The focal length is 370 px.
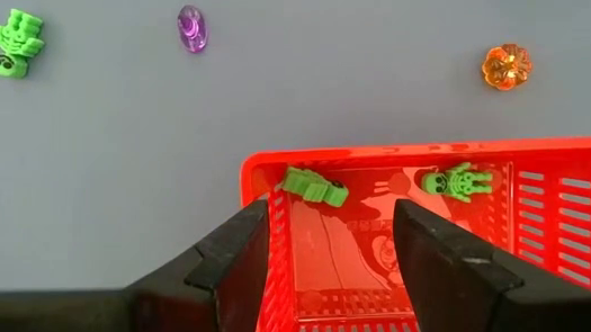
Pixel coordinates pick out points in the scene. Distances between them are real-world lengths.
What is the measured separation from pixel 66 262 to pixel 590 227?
0.871 feet

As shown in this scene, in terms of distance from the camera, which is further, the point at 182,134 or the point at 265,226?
the point at 182,134

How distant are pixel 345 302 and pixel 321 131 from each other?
0.317ft

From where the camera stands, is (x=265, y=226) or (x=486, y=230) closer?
(x=265, y=226)

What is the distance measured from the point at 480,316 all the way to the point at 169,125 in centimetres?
17.9

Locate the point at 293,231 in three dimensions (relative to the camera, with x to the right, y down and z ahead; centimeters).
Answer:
(-0.1, 3.6, 20.2)

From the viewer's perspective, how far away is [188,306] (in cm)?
4.4

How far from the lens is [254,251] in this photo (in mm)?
78

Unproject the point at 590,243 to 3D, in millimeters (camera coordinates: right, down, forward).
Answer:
(127, 33, 154)

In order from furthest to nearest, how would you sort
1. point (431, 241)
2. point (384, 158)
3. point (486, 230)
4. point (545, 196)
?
point (486, 230), point (545, 196), point (384, 158), point (431, 241)

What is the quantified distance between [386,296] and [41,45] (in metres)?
0.235

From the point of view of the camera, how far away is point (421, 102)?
19.8 centimetres

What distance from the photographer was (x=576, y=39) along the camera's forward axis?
0.632 feet

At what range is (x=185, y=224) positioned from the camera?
0.208m

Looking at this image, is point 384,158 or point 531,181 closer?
point 384,158

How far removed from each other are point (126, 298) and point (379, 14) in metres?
0.196

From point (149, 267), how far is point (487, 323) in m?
0.190

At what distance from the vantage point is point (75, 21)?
19.9cm

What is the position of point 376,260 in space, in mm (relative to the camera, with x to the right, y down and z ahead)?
(45, 52, 203)

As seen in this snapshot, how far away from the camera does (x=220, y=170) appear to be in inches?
8.04

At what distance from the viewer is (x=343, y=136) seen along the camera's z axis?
0.661ft

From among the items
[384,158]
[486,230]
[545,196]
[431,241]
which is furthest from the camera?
[486,230]

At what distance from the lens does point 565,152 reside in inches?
5.75
